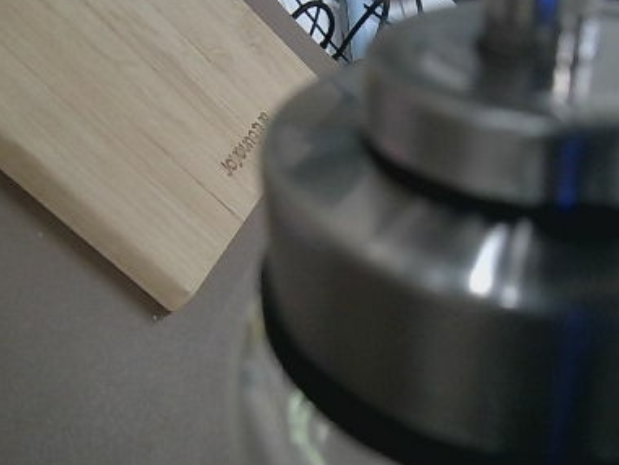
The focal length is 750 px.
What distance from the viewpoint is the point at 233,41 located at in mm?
477

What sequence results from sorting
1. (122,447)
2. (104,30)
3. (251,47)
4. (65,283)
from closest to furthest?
(122,447), (65,283), (104,30), (251,47)

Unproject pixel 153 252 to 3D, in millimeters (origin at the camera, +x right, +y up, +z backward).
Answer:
(-69, -9, -343)

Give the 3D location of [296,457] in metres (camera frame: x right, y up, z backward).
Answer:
(-0.005, -0.094, -0.316)

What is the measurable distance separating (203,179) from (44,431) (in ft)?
0.49

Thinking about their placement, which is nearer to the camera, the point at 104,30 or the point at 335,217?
the point at 335,217

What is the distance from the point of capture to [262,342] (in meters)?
0.36

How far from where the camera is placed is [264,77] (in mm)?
480

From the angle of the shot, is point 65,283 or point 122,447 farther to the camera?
point 65,283

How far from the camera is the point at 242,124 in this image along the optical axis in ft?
1.44

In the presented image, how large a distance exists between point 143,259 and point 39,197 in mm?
50

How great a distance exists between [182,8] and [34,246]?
19.6 cm

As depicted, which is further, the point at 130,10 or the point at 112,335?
the point at 130,10

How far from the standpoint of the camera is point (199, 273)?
0.35 m

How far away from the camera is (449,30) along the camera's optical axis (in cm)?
37.6

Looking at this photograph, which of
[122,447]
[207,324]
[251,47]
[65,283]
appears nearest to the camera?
[122,447]

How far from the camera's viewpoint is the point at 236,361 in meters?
0.35

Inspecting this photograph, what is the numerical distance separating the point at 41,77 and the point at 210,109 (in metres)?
0.10

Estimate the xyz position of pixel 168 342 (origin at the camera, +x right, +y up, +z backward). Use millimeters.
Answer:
(-63, -49, -344)

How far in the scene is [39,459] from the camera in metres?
0.28

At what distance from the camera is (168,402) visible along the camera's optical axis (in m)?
0.33

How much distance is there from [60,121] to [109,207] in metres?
0.04
